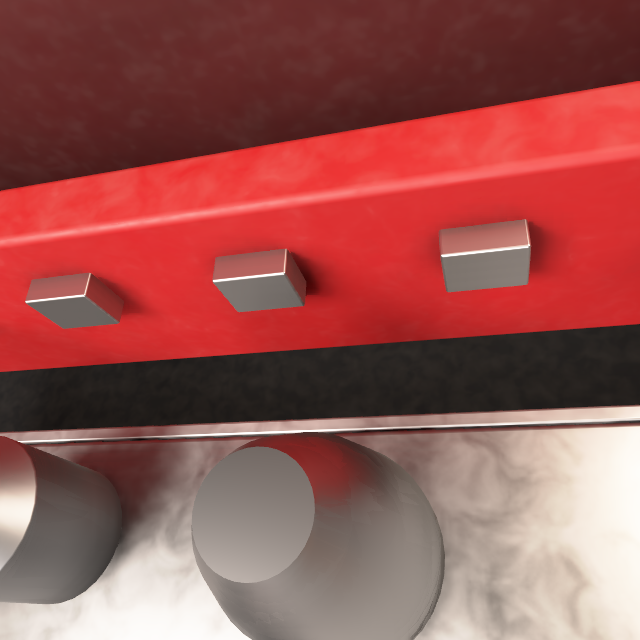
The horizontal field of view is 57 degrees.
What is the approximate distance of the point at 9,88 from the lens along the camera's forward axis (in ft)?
4.018

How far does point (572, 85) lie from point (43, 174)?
1238 millimetres

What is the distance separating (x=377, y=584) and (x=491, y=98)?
1022 mm

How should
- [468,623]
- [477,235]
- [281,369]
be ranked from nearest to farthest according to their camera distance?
[477,235] < [468,623] < [281,369]

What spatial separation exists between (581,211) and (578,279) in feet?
0.398

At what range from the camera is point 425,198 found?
20.09 inches

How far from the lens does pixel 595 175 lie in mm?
475

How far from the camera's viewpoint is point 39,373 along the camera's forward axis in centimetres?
206.3

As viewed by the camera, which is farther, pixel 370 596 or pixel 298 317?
pixel 298 317

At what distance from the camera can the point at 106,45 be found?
1121 millimetres

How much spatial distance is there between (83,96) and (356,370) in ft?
3.303

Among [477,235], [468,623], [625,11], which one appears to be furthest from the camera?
[625,11]

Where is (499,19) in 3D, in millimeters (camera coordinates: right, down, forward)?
(319, -534, 1038)

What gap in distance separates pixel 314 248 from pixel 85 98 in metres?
0.910

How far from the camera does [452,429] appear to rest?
736 mm

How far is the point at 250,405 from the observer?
178.2 centimetres

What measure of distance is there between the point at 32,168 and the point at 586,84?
1.277 meters

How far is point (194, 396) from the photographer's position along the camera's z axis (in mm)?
1849

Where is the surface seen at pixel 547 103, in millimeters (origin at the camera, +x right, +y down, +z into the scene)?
(193, -183, 494)

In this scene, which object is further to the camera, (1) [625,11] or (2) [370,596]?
(1) [625,11]

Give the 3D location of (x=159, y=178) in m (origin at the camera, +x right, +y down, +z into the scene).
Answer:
(-0.160, -0.141, 0.582)

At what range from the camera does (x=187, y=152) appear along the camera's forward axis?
137.3 cm

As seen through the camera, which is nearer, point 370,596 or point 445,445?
point 370,596
